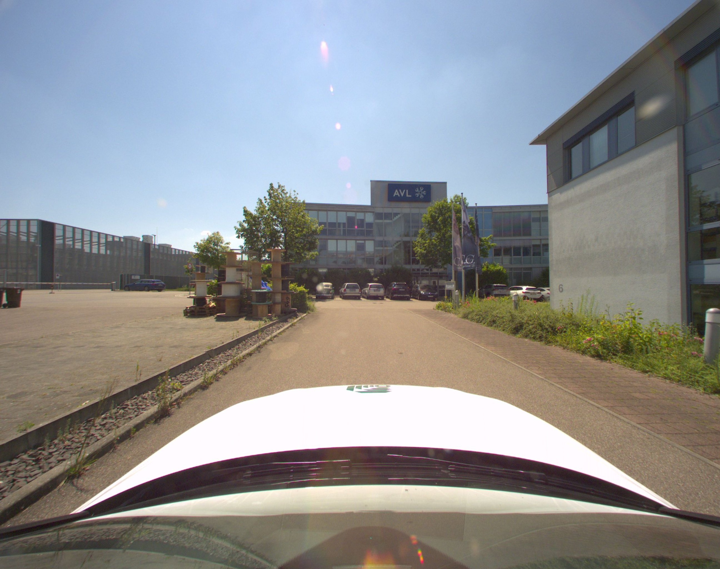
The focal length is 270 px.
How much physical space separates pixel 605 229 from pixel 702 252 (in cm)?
279

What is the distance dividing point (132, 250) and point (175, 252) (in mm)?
11809

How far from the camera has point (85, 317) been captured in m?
10.1

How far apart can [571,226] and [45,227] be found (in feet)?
187

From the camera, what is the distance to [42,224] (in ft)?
115

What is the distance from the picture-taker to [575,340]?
246 inches

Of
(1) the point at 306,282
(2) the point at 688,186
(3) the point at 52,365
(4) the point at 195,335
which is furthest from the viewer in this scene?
(1) the point at 306,282

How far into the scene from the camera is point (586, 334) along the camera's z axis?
18.9 ft

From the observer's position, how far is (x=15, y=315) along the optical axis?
34.0 feet

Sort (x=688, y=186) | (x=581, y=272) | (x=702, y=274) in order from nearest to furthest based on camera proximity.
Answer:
(x=702, y=274) < (x=688, y=186) < (x=581, y=272)

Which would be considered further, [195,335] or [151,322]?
[151,322]

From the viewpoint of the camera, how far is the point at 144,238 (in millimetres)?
59100

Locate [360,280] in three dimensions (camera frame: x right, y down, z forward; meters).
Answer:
(-0.48, -0.24, 30.33)

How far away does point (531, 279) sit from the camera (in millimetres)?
32836

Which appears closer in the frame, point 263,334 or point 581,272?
point 263,334

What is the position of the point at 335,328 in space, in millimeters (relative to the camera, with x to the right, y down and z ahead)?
(-1000, 1520, 9099)

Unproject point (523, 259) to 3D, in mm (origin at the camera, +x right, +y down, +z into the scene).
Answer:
(20445, -3041, 34692)

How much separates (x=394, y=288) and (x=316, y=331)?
16642 mm

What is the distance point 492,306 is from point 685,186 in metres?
6.47

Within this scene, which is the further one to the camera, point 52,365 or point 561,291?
point 561,291

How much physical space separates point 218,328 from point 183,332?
0.88 metres

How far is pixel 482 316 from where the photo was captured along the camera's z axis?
33.8ft

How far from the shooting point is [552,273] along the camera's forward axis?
13.6m
